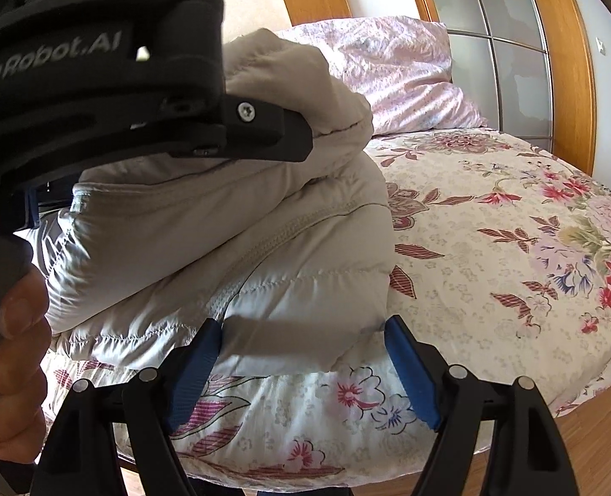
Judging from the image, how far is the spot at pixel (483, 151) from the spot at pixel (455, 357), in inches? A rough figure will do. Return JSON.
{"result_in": 14}
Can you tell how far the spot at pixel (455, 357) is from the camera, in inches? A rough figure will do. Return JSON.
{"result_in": 4}
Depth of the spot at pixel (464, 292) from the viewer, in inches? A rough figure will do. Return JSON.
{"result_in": 5}
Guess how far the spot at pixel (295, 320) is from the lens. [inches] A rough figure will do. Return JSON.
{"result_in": 4}
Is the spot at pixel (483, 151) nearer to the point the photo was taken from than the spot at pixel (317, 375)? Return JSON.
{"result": false}
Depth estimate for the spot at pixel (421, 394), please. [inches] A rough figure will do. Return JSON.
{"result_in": 3}
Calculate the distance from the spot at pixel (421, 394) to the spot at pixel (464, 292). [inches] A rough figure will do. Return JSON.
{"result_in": 4}
